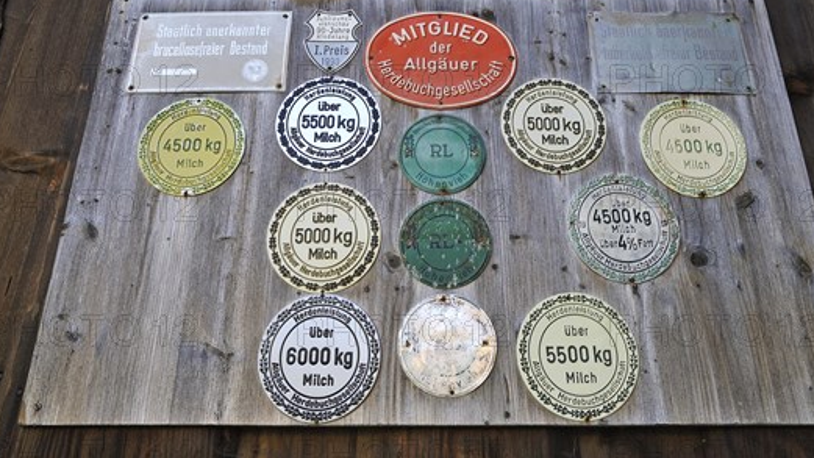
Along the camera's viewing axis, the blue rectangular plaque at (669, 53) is 1.52m out.
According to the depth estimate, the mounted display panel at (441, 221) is 1.40m from the camera.
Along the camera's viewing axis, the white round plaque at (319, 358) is 1.33m out.
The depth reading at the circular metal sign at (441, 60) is 1.49m.
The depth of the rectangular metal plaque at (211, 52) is 1.49m.
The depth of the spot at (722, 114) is 1.49m.
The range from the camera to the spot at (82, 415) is 1.32m.
